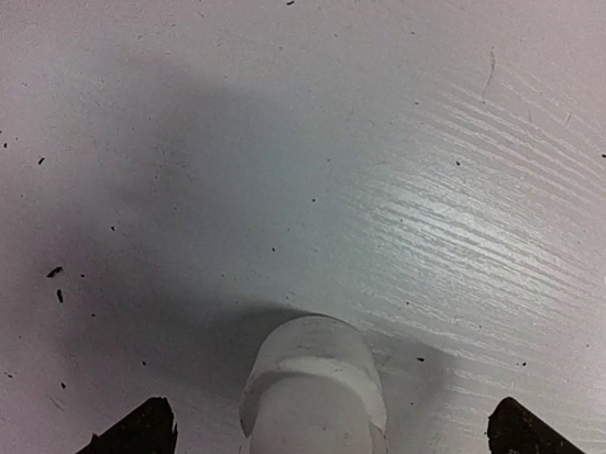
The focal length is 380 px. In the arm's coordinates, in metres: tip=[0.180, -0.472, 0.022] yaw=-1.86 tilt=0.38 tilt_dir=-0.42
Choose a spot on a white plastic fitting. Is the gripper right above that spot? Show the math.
White plastic fitting: at (311, 408)
Where the gripper would land: (336, 421)
Offset right in the image: about -0.006 m
Offset up in the image: about 0.017 m
Image right, in the arm's axes = (cos(yaw), sin(yaw)) = (cos(-1.86), sin(-1.86)) = (-0.285, -0.958)
Image up, in the arm's axes = (-sin(yaw), cos(yaw)) = (0.958, -0.285)
Move = offset right * image right + offset up * image up = -0.006 * (-0.285, -0.958) + 0.017 * (0.958, -0.285) = (0.018, 0.001) m
Target = tip + move = (0.180, -0.472) + (0.018, 0.001) = (0.198, -0.471) m
Length of the move = sqrt(0.018^2 + 0.001^2) = 0.018 m
Lined up (within 0.02 m)? 0.018 < 0.02, so yes
